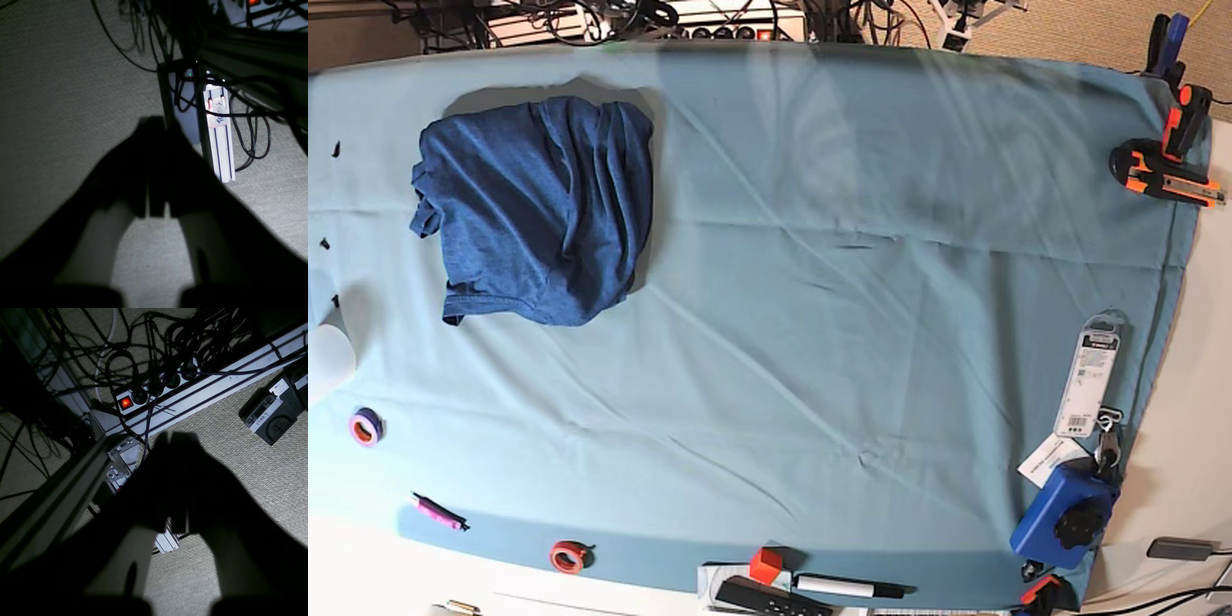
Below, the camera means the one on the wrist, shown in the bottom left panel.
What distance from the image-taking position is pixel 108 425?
0.543m

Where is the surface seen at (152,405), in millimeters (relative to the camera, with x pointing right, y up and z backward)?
(-2, 122, -509)

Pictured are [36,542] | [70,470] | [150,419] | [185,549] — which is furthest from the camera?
[185,549]

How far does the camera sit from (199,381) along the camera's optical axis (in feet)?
1.552

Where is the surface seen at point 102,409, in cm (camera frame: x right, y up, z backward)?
(-11.0, 11.5, -53.0)

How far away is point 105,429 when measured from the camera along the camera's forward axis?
21.55 inches

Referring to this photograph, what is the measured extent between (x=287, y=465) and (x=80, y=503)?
53.1 centimetres

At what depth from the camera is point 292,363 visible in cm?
44.4

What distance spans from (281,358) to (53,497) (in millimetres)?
470

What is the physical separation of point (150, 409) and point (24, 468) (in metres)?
0.527

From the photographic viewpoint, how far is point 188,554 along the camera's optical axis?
2.475ft

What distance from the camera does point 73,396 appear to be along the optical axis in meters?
0.490

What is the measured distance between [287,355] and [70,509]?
47.6 centimetres

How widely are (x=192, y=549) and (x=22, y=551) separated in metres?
0.582

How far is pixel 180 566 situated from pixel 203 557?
0.085 m

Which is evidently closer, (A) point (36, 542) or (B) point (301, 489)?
(A) point (36, 542)

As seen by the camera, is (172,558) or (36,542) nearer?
(36,542)

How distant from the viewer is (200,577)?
0.788 metres

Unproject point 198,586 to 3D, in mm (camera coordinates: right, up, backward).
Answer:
(157, -434, -803)

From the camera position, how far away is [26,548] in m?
0.267

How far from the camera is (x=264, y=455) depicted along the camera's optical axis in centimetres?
60.1

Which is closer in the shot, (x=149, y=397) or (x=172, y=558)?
(x=149, y=397)

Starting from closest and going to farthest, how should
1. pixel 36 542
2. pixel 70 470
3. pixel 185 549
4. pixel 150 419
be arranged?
pixel 36 542 → pixel 70 470 → pixel 150 419 → pixel 185 549
